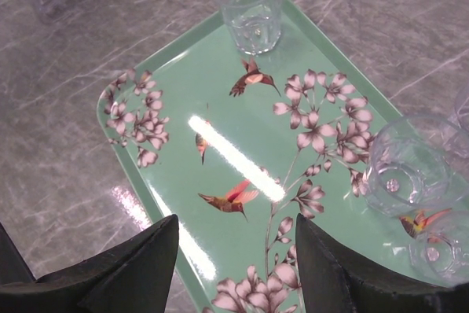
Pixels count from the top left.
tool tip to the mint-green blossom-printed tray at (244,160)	9.2 inches
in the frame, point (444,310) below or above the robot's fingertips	below
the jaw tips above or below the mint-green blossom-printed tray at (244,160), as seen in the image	below
